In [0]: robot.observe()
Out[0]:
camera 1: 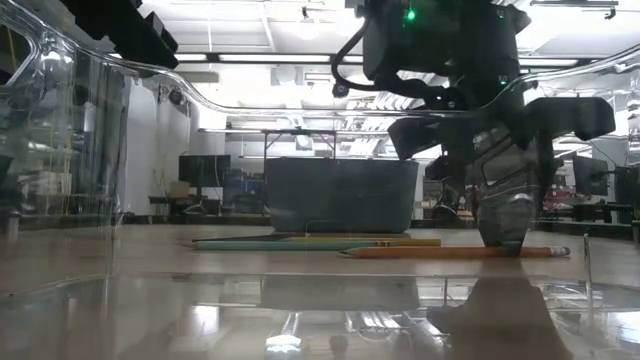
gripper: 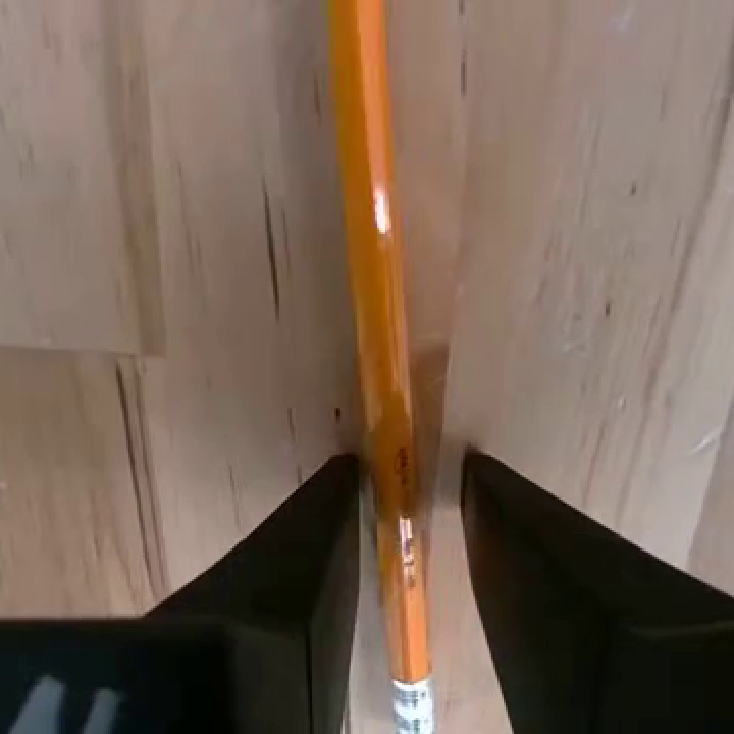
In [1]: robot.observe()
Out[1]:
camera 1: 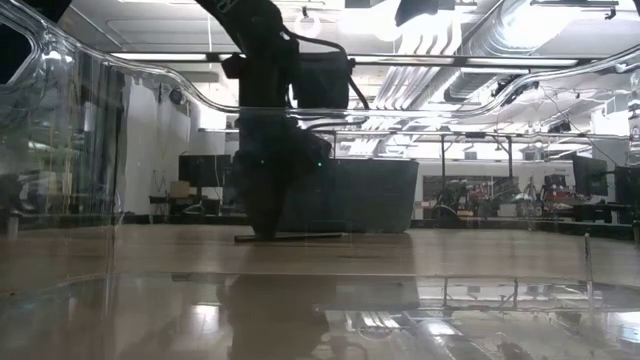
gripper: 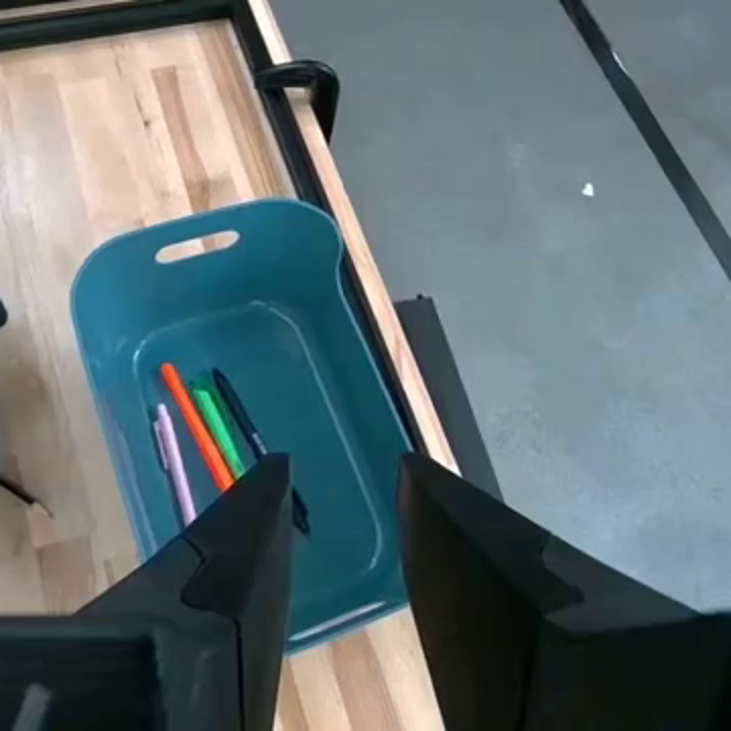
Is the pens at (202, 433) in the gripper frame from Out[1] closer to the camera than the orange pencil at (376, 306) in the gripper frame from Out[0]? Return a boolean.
False

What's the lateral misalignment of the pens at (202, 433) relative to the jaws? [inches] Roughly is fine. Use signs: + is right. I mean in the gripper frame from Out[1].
-3

